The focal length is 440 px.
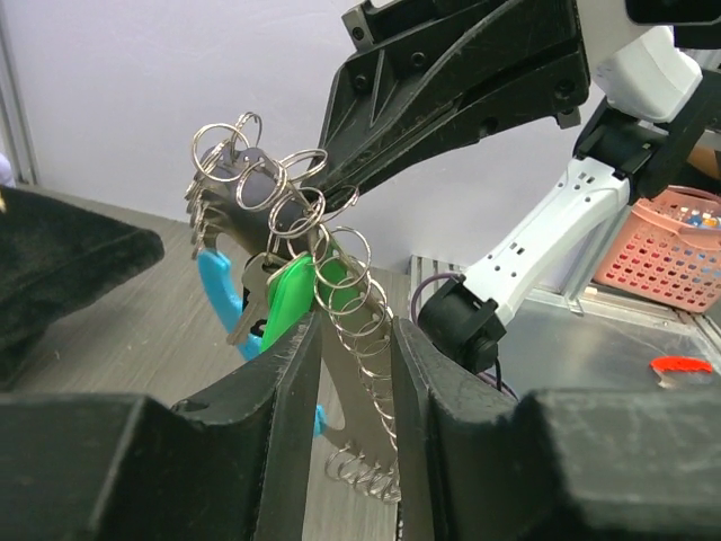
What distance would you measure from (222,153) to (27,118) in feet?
2.66

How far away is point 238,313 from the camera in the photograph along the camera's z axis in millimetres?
192

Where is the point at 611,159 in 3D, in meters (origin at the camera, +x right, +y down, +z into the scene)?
(0.262, -0.118, 0.459)

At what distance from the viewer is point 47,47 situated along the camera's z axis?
0.69 meters

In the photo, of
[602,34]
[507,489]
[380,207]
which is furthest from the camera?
[380,207]

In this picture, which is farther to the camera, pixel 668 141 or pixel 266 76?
pixel 266 76

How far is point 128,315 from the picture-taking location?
562 millimetres

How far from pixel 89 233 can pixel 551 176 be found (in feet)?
2.16

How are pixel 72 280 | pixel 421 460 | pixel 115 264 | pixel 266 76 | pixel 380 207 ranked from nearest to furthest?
pixel 421 460 < pixel 72 280 < pixel 115 264 < pixel 266 76 < pixel 380 207

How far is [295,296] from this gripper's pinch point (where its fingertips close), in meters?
0.03

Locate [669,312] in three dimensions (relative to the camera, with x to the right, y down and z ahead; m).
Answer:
(0.585, 0.076, 0.827)

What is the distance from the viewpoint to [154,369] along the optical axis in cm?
50.0

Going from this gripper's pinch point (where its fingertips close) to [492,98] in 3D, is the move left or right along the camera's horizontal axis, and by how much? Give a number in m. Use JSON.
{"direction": "right", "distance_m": 0.056}

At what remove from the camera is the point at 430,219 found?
78.1 centimetres

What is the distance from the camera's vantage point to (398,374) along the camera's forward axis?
114mm

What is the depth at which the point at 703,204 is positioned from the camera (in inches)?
34.48

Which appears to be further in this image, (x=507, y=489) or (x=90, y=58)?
(x=90, y=58)

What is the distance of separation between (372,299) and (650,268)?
0.83 metres

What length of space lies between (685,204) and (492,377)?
616mm

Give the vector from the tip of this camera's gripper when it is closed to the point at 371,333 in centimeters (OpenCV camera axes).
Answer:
(0.7, 0.8, 3.2)

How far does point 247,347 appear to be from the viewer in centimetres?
19.6

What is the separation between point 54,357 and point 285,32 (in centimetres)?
52.8

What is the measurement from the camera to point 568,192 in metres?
0.47

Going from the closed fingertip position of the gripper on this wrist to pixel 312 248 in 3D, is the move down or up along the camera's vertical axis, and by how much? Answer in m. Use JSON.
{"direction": "up", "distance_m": 0.026}

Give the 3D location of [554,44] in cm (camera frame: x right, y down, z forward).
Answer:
(7.4, -8.7, 16.7)

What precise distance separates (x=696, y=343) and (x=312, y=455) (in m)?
0.71

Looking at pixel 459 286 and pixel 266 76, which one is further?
pixel 266 76
